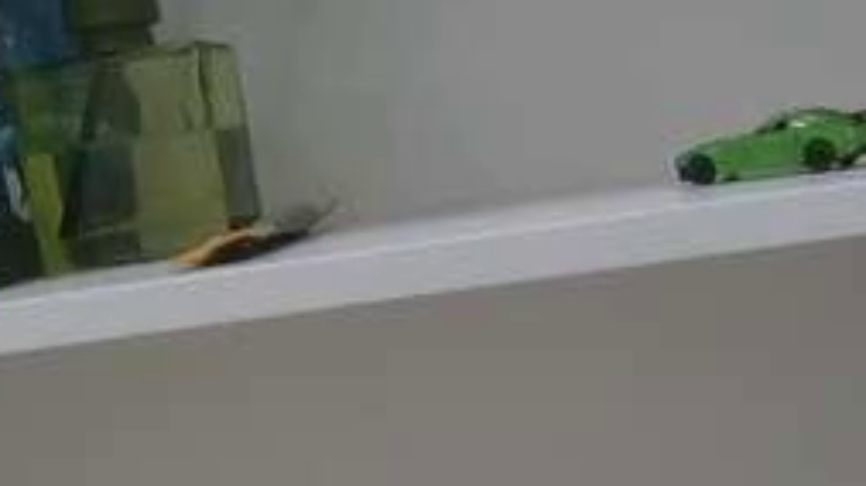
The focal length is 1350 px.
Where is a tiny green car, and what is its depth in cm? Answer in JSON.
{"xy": [819, 138], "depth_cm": 51.7}
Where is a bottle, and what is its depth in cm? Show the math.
Pixel: (135, 138)
Edge pixels: (22, 141), (245, 103)
Apparent span = sqrt((245 - 22)^2 + (141 - 103)^2) = 226 px
Physical span ≈ 9.7 cm
Distance = focal length * physical span / apparent span = 1350 * 9.7 / 226 = 57.9 cm
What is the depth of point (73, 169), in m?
0.58
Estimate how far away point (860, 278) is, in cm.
69.5
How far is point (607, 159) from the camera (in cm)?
68.9
